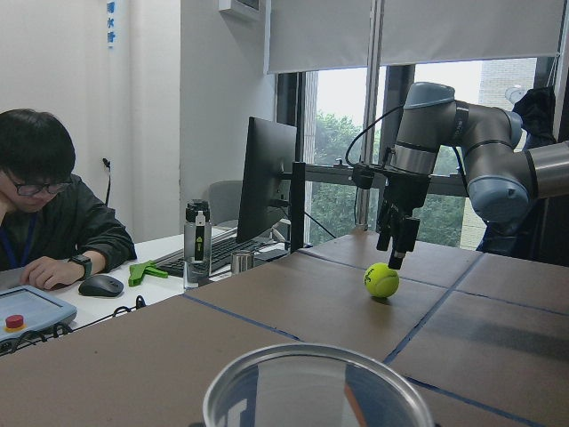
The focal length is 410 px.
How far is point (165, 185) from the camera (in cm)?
245.0
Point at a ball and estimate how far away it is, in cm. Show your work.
Pixel: (380, 279)
Opposite edges: (364, 280), (398, 280)
Span in pixels = 398 - 364 = 34 px
Real span ≈ 6.5 cm
Distance = focal length · real span / span in pixels = 410 · 6.5 / 34 = 78.4 cm
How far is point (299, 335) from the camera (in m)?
0.636
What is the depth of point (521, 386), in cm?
52.5
